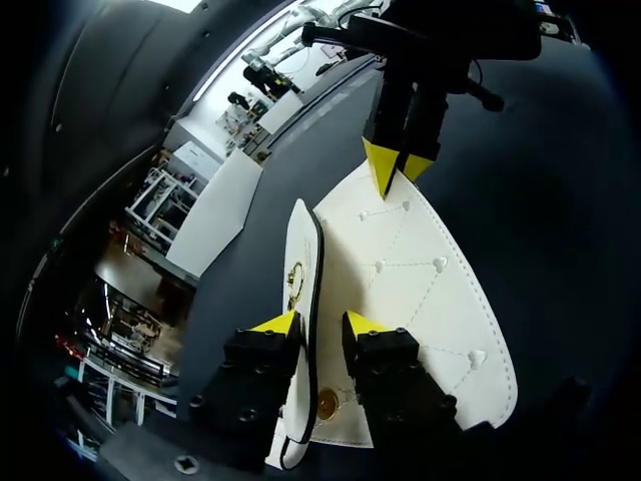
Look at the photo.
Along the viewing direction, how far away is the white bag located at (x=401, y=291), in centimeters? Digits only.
10
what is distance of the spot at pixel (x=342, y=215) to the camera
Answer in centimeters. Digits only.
17
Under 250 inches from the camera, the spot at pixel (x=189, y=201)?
yep
